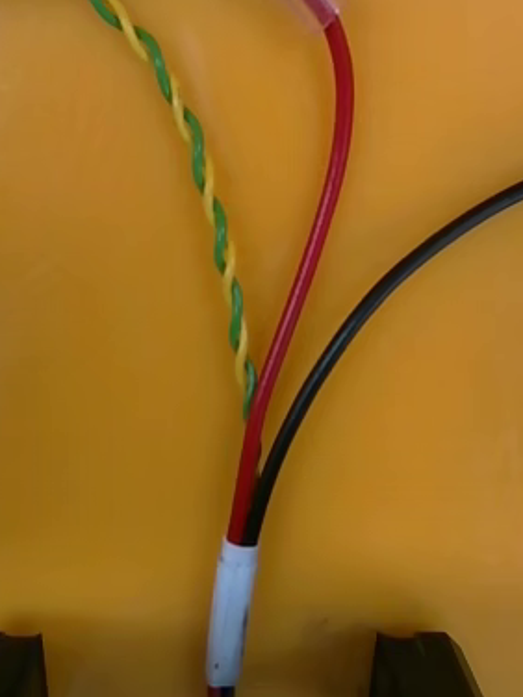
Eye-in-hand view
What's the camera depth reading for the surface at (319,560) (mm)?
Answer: 99 millimeters
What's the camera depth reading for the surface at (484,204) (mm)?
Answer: 83 millimeters
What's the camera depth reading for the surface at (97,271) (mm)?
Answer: 85 millimeters
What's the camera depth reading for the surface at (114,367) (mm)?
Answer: 89 millimeters
